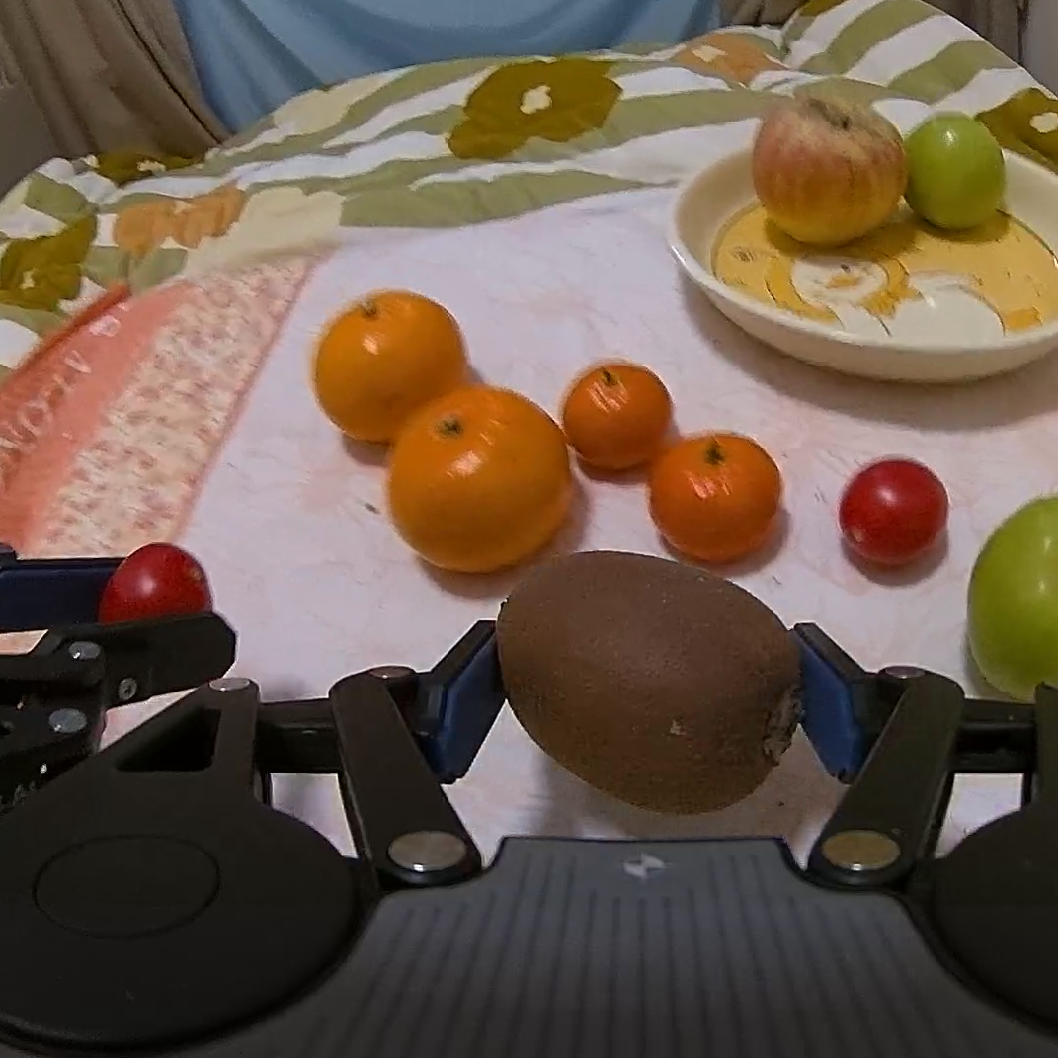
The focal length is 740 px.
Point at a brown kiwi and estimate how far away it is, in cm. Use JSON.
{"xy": [646, 676], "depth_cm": 11.3}
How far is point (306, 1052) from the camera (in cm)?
3.2
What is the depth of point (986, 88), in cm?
86.8
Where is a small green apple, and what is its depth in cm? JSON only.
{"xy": [954, 169], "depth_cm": 29.5}
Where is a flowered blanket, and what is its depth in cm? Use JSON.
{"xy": [532, 103], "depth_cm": 92.1}
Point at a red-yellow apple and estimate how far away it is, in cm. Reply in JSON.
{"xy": [829, 167], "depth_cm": 27.8}
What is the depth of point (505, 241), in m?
0.376
